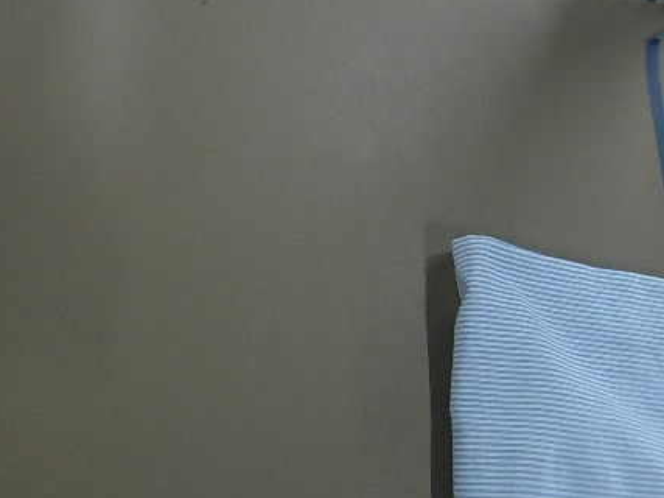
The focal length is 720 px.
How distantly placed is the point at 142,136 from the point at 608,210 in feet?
0.816

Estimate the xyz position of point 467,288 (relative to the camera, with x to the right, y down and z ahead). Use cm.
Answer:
(6.0, 1.8, 33.2)

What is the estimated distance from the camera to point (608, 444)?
343mm

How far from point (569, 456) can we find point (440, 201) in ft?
0.420

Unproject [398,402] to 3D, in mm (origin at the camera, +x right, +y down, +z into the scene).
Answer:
(28, 65, 317)

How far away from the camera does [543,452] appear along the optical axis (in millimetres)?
326

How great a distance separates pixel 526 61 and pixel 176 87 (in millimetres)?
204

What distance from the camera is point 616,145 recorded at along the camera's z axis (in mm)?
418

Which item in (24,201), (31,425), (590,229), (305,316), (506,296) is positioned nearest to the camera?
(31,425)

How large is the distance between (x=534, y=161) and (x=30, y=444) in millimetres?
280

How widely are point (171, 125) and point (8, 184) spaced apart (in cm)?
7.5

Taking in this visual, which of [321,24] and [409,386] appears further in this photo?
[321,24]

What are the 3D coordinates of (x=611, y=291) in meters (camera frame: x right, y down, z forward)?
(0.137, 0.021, 0.371)

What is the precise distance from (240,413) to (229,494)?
0.099 feet

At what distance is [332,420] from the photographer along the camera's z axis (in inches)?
11.90

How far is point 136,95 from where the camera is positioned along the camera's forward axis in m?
0.317

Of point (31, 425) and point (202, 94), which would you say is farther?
point (202, 94)

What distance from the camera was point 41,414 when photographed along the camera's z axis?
260mm

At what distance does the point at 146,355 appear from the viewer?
0.924 ft

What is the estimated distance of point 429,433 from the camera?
0.318 metres

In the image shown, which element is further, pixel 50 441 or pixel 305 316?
pixel 305 316

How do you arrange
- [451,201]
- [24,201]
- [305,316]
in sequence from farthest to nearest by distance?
[451,201]
[305,316]
[24,201]

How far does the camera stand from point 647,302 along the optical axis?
1.240 feet
